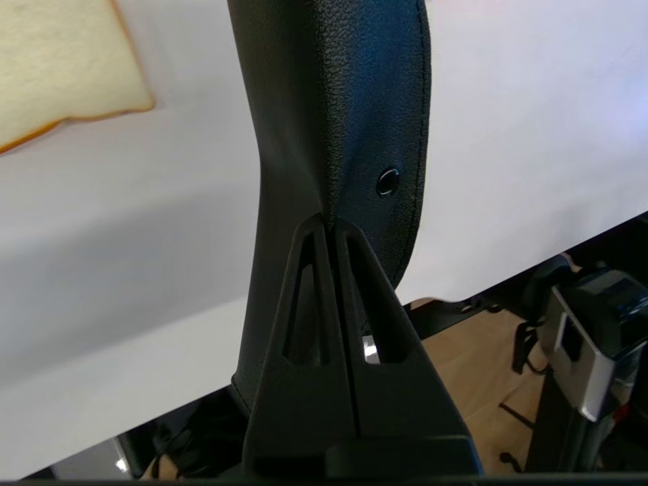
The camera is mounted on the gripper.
Please compare the surface at (331, 75) and the surface at (15, 332) and say which is nearer to the camera.

The surface at (331, 75)

Quick one: depth of the surface at (146, 279) (cm)?

24.2 centimetres

The surface at (76, 54) from the surface at (146, 279), distance (cm)?

12.0 centimetres

How long would a straight line from the surface at (331, 75) to the surface at (15, 332) be (cm)?

21.4 centimetres

The surface at (591, 128) is how far from the camera (cm)?

42.2 centimetres

Identify the one closer to the camera: the surface at (76, 54) or the surface at (48, 353).

The surface at (76, 54)

distance camera the surface at (332, 140)
Answer in cm.

10.9 centimetres

